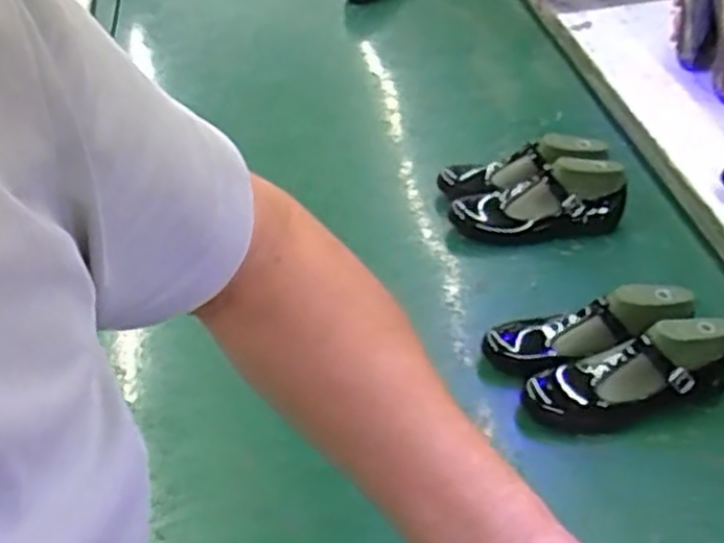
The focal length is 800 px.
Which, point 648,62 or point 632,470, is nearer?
point 632,470

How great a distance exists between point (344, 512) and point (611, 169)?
595 mm

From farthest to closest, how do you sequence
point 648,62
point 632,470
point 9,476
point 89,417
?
point 648,62, point 632,470, point 89,417, point 9,476

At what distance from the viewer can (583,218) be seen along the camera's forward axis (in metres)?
1.082

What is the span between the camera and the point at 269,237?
1.381ft

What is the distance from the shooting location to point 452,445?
40.2 centimetres

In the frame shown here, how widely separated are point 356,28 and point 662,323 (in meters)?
1.085

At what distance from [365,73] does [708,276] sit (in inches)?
34.91

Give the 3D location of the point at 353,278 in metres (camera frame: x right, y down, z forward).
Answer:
(-0.005, 0.005, 0.420)

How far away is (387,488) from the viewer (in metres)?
0.402

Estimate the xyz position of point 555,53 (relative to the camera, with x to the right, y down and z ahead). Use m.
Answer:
(0.355, -0.399, 1.552)

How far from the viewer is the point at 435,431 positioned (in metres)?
0.403

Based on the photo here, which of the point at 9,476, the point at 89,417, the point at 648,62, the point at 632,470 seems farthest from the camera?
the point at 648,62

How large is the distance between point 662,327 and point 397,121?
86.5 cm

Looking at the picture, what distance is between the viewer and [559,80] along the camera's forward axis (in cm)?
151.6

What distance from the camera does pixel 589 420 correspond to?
33.90 inches

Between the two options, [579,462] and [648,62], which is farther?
[648,62]

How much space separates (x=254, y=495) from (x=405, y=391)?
435mm

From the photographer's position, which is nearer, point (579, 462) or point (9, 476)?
point (9, 476)

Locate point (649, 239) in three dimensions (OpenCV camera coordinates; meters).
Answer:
(0.384, -0.039, 1.109)

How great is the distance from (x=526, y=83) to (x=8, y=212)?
147.7 cm

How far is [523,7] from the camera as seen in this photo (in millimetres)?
1698

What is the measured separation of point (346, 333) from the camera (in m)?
0.397
